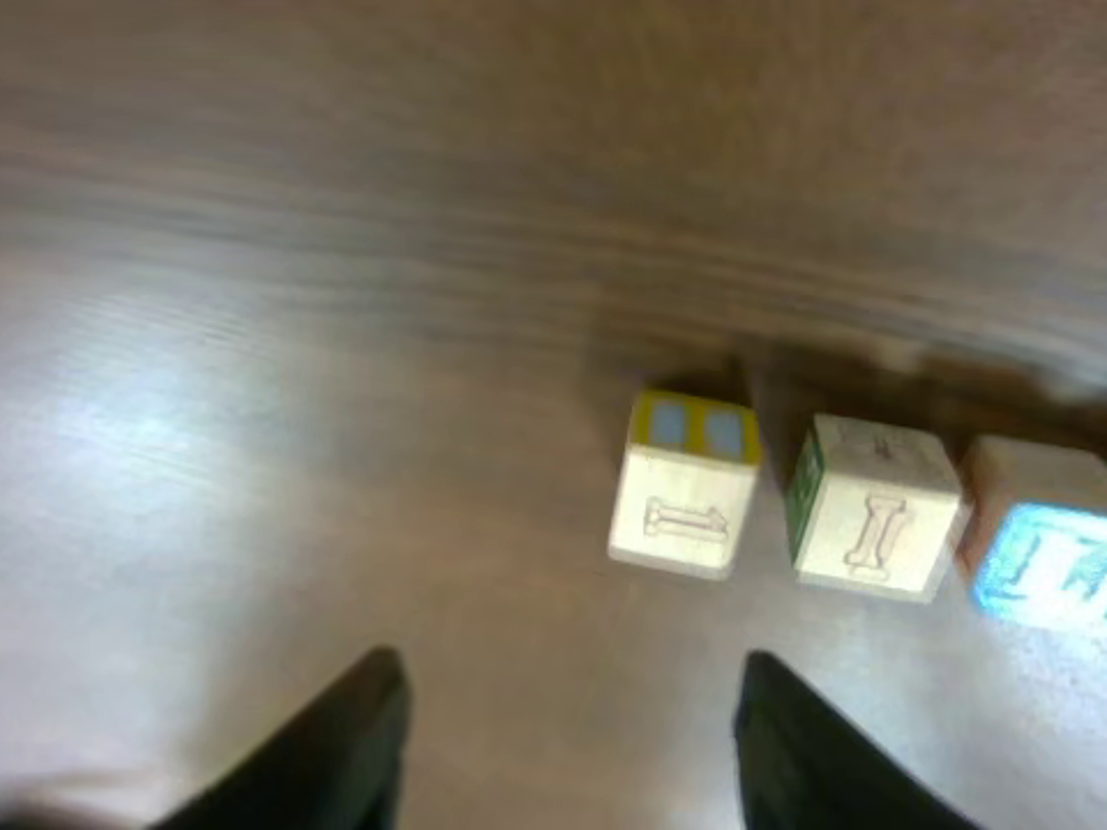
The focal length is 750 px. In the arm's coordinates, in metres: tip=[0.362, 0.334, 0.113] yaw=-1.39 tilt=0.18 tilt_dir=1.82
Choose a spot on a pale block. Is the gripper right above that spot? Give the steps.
Pale block: at (875, 503)
Spot straight below the gripper: (650, 360)
Gap right in the image ≈ 0.055 m
Gap up in the image ≈ -0.020 m
Image right, in the arm's axes = (cos(yaw), sin(yaw)) = (cos(-1.39), sin(-1.39)) = (0.180, -0.984)
Image up, in the arm's axes = (-sin(yaw), cos(yaw)) = (0.984, 0.180)
Move = gap right × image right + gap up × image up = 0.055 × (0.180, -0.984) + (-0.020) × (0.984, 0.180) = (-0.010, -0.058) m
Target = tip + move = (0.362, 0.334) + (-0.010, -0.058) = (0.352, 0.276) m
Length of the move = √((-0.010)² + (-0.058)²) = 0.059 m
Lined up (within 0.02 m)? 0.059 ≥ 0.02, so no
